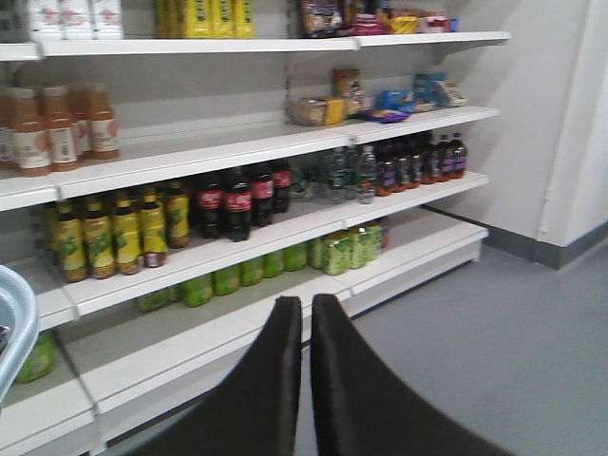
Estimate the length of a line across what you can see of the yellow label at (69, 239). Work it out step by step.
Actual size ≈ 11.8 cm
Edge pixels: (67, 221), (73, 269)
Apparent size = √((73 − 67)² + (269 − 221)²) = 48 px
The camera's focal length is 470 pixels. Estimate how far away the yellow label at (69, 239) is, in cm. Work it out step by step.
Depth = focal length × actual size ÷ apparent size = 470 × 11.8 ÷ 48 = 115.5 cm
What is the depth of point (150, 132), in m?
1.35
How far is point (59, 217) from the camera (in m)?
1.06
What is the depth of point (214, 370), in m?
1.38
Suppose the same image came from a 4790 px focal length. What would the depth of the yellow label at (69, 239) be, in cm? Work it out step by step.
Depth = focal length × actual size ÷ apparent size = 4790 × 11.8 ÷ 48 = 1177.5 cm
